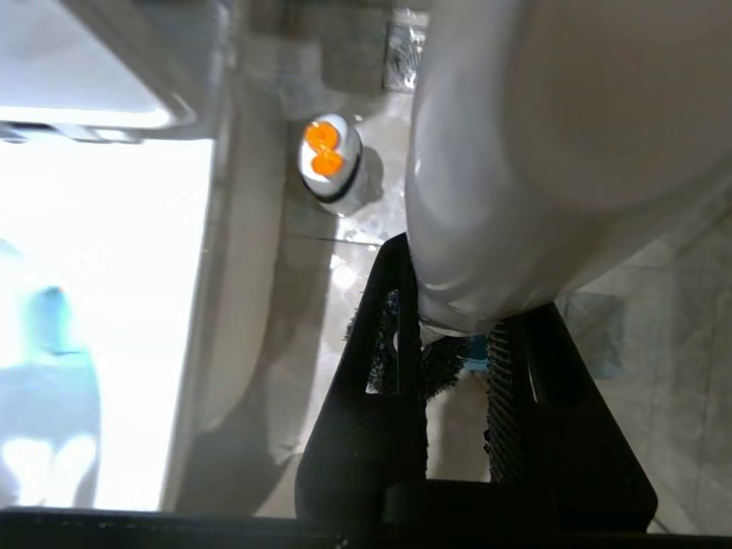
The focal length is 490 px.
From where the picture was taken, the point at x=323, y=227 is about 77.2 centimeters away.
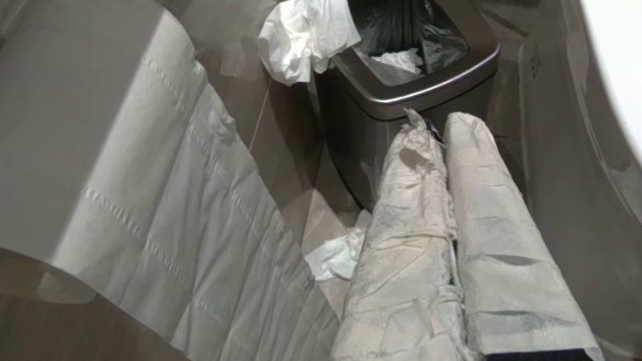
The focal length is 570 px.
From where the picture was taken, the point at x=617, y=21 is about 45.2 centimeters away.
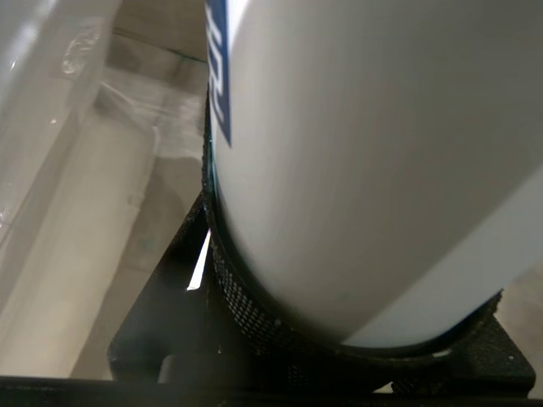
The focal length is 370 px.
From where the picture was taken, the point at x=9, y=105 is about 15.7 centimeters away.
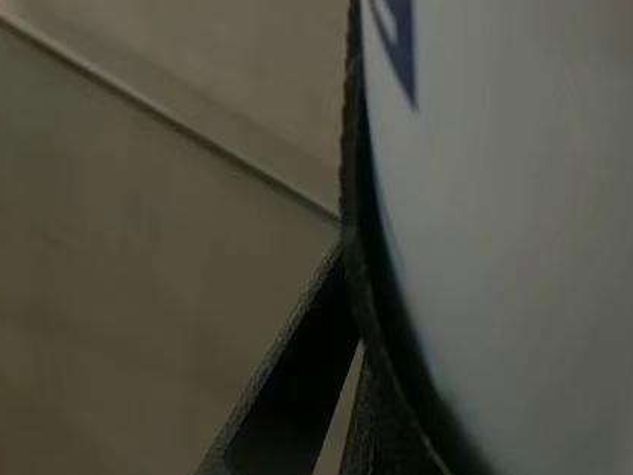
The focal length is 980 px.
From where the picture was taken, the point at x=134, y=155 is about 79.2 centimeters away.
